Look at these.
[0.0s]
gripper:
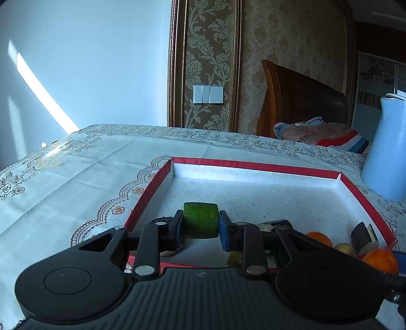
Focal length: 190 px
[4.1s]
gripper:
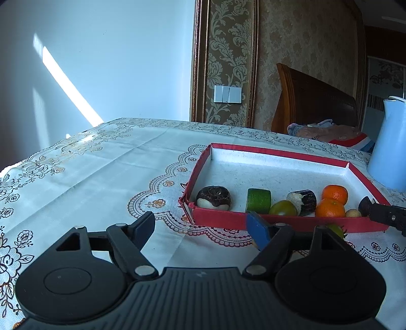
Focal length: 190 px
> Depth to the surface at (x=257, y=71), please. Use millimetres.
approx. 1002 mm
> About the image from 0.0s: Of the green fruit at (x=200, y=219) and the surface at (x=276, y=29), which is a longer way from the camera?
the surface at (x=276, y=29)
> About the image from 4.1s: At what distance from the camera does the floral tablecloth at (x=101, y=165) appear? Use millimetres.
approx. 333 mm
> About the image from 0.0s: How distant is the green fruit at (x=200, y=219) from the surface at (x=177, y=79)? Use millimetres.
approx. 786 mm
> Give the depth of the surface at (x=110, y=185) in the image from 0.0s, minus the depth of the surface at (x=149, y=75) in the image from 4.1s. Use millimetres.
-504 mm
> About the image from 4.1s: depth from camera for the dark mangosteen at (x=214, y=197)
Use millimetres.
approx. 223 mm
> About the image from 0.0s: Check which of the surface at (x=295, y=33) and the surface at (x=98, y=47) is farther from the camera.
the surface at (x=295, y=33)
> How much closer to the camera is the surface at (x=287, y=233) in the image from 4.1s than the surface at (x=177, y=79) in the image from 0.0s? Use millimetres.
696 mm
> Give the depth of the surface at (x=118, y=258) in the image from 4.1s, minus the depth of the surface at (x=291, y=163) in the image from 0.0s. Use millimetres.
-330 mm
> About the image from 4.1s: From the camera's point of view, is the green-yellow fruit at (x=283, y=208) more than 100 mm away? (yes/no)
yes
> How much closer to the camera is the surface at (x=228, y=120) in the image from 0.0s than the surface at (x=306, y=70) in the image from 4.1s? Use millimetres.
207 mm
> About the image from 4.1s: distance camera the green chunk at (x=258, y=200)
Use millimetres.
approx. 215 mm
